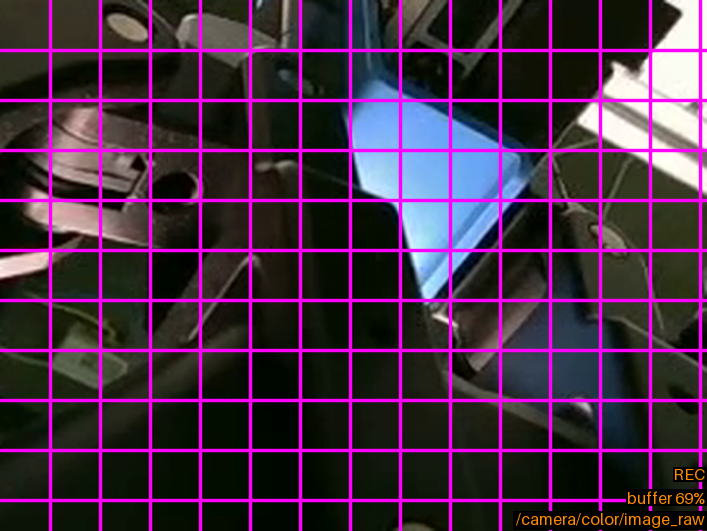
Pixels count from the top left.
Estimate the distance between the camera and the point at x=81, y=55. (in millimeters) around 98 mm
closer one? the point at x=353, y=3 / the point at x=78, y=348 the point at x=353, y=3
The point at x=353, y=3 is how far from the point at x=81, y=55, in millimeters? around 57 mm
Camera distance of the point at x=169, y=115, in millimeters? around 109 mm
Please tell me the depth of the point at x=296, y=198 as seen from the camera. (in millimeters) around 93 mm
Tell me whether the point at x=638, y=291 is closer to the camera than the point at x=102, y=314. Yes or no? yes
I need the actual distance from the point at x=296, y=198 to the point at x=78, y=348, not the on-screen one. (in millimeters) around 1718 mm
